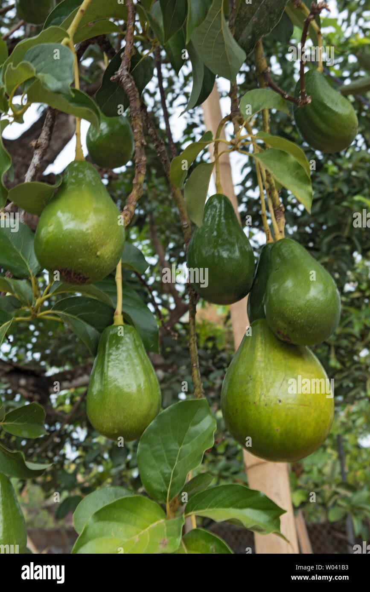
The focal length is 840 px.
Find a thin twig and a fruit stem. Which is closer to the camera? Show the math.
Thin twig: at (164, 100), depth ≈ 107.2 cm
Fruit stem: at (119, 296), depth ≈ 84.1 cm
Depths: 84.1 < 107.2
Closer to the camera: fruit stem
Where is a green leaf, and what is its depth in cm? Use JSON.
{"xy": [129, 528], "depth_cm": 70.5}
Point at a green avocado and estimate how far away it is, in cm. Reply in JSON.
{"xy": [275, 397], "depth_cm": 80.8}
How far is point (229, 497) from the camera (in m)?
0.75
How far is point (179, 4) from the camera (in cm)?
83.0
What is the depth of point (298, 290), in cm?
82.9
